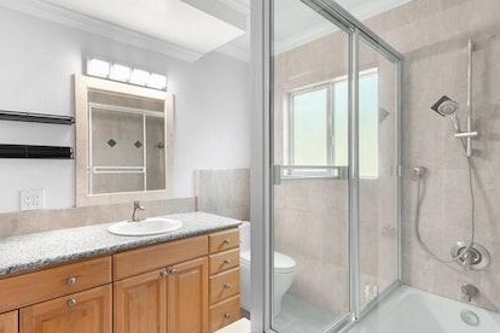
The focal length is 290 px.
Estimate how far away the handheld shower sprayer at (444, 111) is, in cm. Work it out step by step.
Edges: (432, 104), (461, 131)
True size ≈ 21.4 cm
Size in the image = √((461 − 432)² + (131 − 104)²) = 40 px
Distance = focal length × true size ÷ size in the image = 290 × 21.4 ÷ 40 = 155.2 cm
